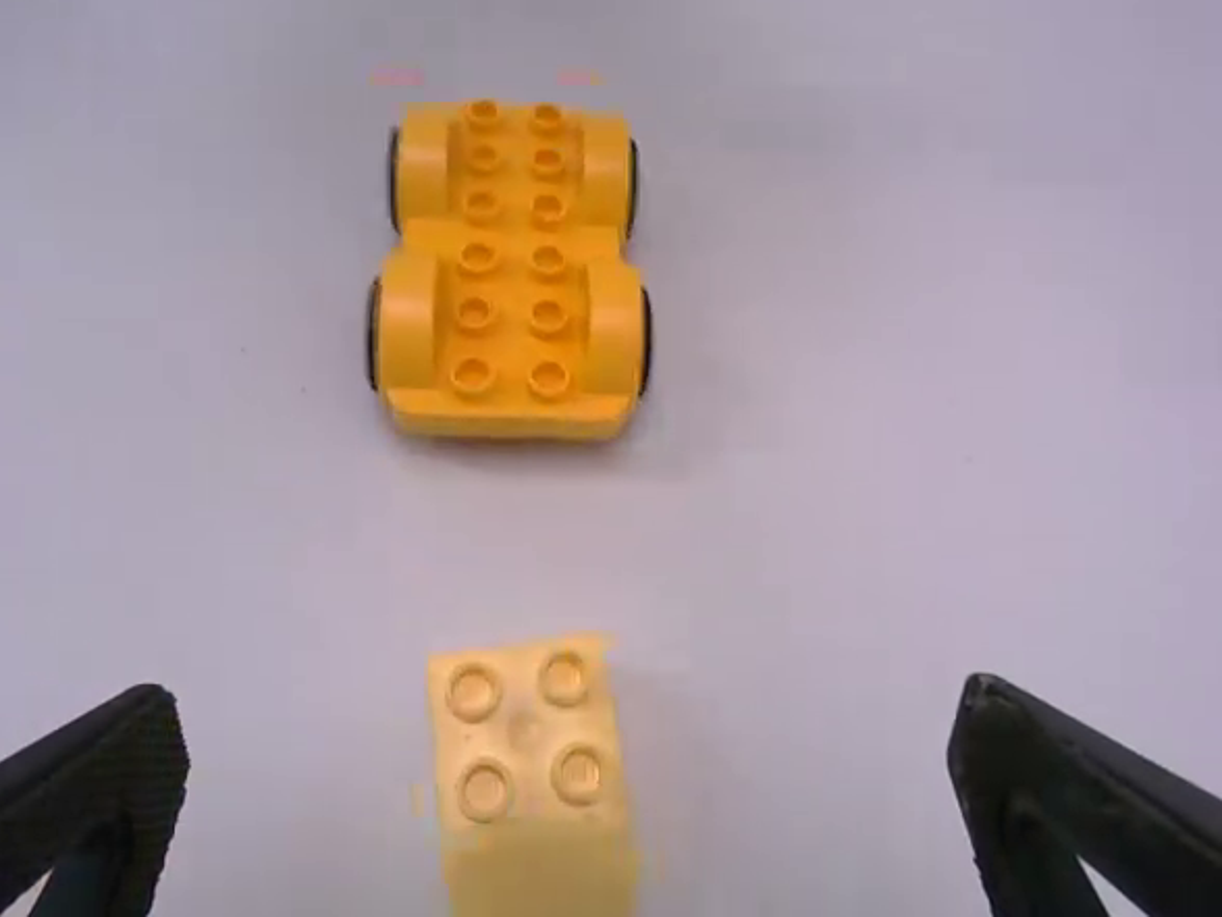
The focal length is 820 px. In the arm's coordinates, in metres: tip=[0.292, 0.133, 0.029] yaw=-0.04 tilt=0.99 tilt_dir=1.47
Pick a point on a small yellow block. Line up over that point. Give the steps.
Small yellow block: at (533, 753)
Going straight down, the gripper lands at: (540, 780)
Error right in the image: about -0.001 m
Error up in the image: about 0.004 m
Image right, in the arm's axes = (cos(yaw), sin(yaw)) = (cos(-0.04), sin(-0.04)) = (0.999, -0.040)
Image up, in the arm's axes = (-sin(yaw), cos(yaw)) = (0.040, 0.999)
Move = error right * image right + error up * image up = -0.001 * (0.999, -0.040) + 0.004 * (0.040, 0.999) = (-0.001, 0.004) m
New position = tip + move = (0.292, 0.133) + (-0.001, 0.004) = (0.291, 0.137) m
Length of the move = sqrt((-0.001)^2 + 0.004^2) = 0.004 m
Lined up to begin with (within 0.02 m)? 0.004 < 0.02, so yes
